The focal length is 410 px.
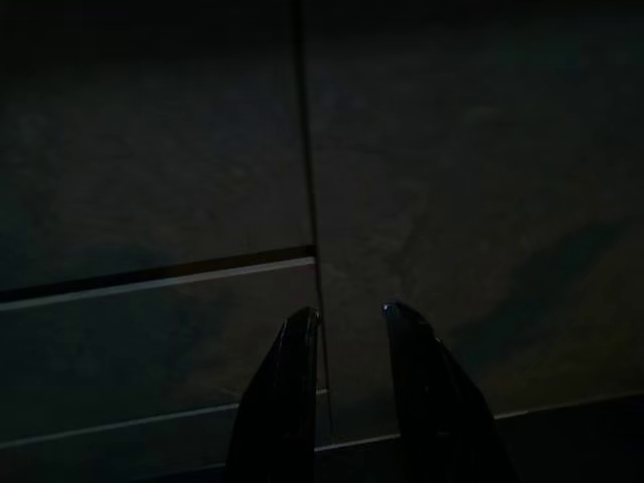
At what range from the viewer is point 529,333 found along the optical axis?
0.430 meters

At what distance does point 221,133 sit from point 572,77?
181 mm

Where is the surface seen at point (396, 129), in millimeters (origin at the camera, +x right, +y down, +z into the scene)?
(37, -60, 216)

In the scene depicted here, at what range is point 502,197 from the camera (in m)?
0.267

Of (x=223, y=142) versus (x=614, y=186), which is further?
(x=614, y=186)

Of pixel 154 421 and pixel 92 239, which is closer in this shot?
pixel 92 239

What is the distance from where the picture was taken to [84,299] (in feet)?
0.899

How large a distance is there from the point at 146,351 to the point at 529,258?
32.3 centimetres

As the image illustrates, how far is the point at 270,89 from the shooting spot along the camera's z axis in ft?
0.621

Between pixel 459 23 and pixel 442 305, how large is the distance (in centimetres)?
24.0

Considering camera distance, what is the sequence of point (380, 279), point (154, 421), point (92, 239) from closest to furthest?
point (92, 239) → point (380, 279) → point (154, 421)

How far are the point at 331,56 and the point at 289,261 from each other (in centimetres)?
14.3

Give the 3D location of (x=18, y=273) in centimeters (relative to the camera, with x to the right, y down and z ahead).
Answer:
(-19.0, 1.9, 24.7)

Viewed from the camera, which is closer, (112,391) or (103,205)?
(103,205)

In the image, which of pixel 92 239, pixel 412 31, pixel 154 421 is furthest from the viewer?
pixel 154 421

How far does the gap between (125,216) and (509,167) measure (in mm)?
229

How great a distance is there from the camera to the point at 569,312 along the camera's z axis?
406mm

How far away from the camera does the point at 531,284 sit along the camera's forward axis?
14.00 inches

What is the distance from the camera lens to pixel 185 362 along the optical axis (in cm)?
35.9

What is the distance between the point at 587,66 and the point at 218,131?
188 millimetres

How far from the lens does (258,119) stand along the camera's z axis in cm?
20.0

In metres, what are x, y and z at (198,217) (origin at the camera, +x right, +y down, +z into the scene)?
(-0.076, -0.014, 0.239)

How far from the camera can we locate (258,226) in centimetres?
25.4
